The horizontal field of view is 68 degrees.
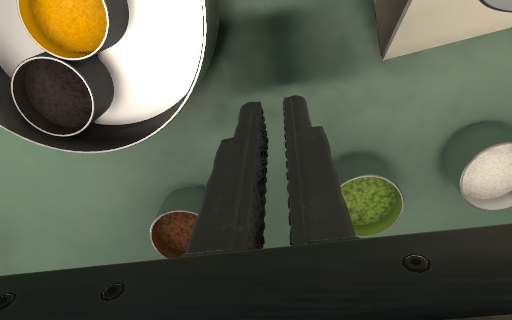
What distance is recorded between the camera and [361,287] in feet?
0.219

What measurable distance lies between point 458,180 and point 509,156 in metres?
0.041

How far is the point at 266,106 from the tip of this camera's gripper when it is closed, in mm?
98

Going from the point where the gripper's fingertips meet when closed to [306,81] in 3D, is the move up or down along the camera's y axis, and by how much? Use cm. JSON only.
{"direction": "up", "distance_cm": 3.8}

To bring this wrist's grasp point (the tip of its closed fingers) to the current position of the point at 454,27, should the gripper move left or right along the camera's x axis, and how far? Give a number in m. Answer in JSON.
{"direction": "right", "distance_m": 0.111}

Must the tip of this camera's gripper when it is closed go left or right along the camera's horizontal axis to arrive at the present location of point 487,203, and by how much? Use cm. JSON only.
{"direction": "right", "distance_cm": 17.0}

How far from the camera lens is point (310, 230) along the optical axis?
3.89 inches

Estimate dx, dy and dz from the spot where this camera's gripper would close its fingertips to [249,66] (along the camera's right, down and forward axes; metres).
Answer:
(-0.015, -0.049, 0.082)

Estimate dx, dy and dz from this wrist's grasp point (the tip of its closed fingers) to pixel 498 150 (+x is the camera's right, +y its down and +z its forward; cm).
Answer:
(16.8, 1.5, 7.5)

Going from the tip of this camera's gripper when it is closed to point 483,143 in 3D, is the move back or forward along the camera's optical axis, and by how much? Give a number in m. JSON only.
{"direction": "forward", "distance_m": 0.068}

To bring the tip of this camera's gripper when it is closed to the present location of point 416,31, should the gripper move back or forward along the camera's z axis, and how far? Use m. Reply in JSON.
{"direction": "forward", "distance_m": 0.021}

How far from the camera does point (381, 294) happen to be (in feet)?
0.212

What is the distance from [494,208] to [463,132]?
6.2cm

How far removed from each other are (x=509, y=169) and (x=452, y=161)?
0.134 feet

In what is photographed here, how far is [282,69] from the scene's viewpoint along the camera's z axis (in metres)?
0.288

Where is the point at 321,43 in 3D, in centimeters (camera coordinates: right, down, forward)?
(4.8, -8.5, 27.8)

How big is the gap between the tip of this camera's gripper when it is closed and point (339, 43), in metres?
0.107

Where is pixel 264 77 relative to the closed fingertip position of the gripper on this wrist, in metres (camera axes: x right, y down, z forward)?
(-0.004, -0.041, 0.085)

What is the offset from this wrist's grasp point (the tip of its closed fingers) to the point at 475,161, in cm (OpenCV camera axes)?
(15.4, 2.3, 8.0)

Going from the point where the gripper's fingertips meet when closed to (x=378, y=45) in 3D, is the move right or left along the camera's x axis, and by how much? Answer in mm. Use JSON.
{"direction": "right", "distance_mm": 78}
